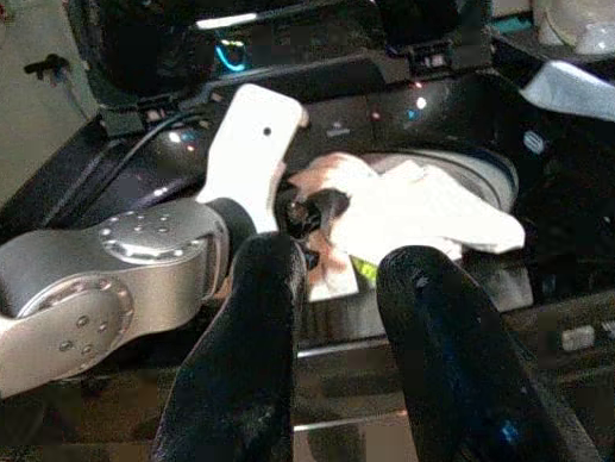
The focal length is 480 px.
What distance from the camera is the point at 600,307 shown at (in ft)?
0.880

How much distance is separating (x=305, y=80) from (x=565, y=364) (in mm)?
405

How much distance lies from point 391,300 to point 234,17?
1.655ft

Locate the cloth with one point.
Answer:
(435, 213)

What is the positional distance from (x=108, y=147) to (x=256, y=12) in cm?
24.1

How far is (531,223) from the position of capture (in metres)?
0.392

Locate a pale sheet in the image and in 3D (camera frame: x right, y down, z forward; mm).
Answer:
[608, 99], at (224, -98, 356)

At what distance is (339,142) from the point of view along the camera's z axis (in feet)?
1.935

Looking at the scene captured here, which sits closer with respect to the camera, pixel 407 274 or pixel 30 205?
pixel 407 274

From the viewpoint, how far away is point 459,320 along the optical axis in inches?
2.84

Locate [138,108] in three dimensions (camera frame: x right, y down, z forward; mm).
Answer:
(-207, -149, 589)

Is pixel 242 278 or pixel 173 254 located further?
pixel 173 254

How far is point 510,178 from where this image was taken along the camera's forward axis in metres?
0.468

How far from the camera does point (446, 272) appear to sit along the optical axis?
0.085 m

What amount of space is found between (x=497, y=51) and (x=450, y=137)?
10.0 centimetres

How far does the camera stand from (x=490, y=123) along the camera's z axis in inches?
19.87

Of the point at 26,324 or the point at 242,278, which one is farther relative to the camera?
the point at 26,324

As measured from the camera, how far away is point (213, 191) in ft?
0.923

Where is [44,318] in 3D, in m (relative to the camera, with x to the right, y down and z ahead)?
(-0.096, 0.032, 0.175)
